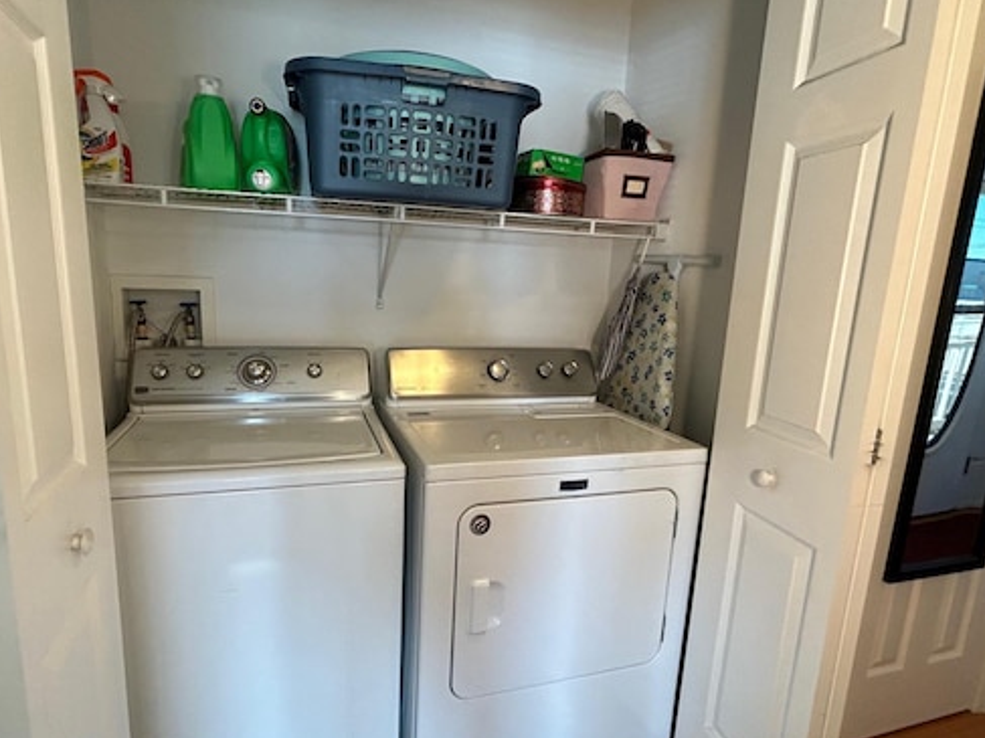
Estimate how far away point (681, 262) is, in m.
1.839
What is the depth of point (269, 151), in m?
1.587
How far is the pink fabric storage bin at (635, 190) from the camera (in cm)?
183.5
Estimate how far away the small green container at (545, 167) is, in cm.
179.9
